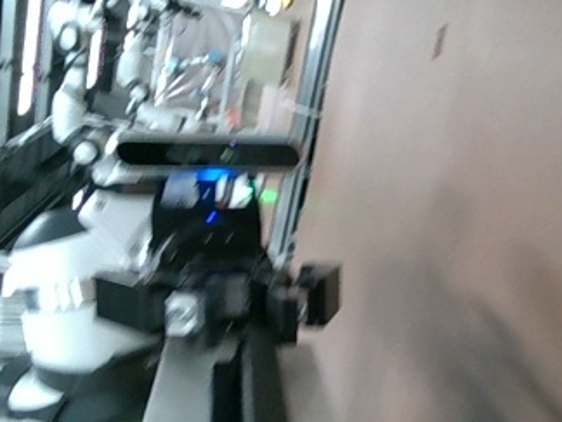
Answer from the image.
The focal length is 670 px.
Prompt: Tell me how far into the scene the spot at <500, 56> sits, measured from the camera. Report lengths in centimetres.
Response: around 46.1 centimetres

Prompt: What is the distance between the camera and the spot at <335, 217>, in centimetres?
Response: around 97.3 centimetres

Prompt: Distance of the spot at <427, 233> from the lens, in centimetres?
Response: around 55.3 centimetres

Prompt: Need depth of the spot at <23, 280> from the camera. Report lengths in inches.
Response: around 17.0 inches

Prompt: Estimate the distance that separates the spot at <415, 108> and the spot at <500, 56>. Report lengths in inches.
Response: around 7.7 inches

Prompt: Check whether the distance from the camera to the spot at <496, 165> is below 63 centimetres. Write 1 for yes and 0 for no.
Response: 1

